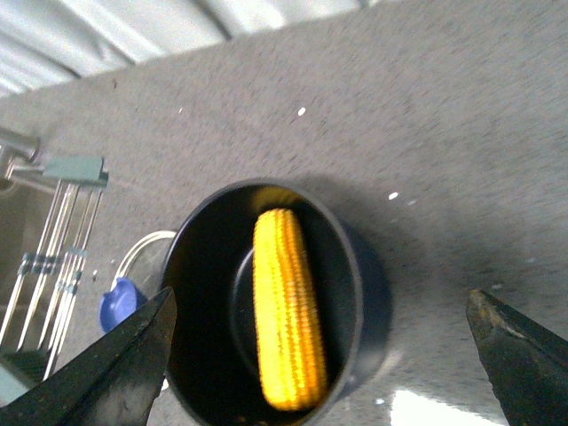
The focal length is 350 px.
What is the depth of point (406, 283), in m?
0.264
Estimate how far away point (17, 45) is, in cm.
58.6
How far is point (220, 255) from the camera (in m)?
0.326
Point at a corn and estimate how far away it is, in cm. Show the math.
Pixel: (288, 333)
Edges: (255, 313), (315, 306)
Size in pixels = sqrt((315 - 255)^2 + (313 - 306)^2) = 60 px
Actual size: about 4.7 cm
Distance = focal length * actual size / size in pixels = 350 * 4.7 / 60 = 27.4 cm
